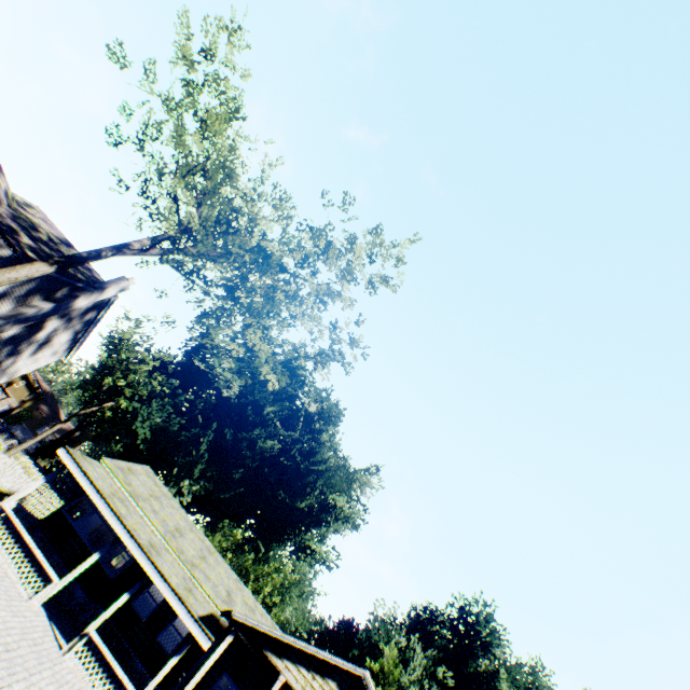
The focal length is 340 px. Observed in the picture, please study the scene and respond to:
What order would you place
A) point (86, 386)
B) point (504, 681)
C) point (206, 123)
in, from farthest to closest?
point (86, 386) > point (504, 681) > point (206, 123)

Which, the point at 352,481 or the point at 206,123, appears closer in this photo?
the point at 206,123

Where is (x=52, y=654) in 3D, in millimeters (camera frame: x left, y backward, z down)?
(9472, -11164, 10030)

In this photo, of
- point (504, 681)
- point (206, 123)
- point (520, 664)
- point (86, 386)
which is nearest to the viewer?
point (206, 123)

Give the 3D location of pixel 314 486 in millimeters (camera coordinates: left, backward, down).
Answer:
(4317, -48469, 19918)

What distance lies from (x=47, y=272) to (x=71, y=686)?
14116mm

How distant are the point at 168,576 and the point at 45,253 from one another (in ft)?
68.0

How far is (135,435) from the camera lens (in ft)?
140

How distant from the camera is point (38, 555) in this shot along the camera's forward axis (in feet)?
43.0

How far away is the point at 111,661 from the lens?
12.3m

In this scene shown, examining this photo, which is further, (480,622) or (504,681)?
(480,622)

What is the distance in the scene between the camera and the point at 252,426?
4800 cm

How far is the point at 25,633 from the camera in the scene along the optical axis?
409 inches

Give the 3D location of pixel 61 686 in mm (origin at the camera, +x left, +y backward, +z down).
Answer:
(8389, -10227, 10115)

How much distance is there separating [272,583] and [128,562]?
59.8 metres

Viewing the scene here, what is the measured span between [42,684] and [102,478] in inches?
342

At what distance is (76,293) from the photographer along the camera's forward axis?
76.5ft

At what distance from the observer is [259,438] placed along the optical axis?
4438 cm

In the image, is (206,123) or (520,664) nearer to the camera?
(206,123)

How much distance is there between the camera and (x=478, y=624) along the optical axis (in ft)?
147

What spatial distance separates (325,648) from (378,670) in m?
19.4

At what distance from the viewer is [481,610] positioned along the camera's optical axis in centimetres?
4469

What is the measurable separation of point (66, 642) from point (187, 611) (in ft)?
15.2
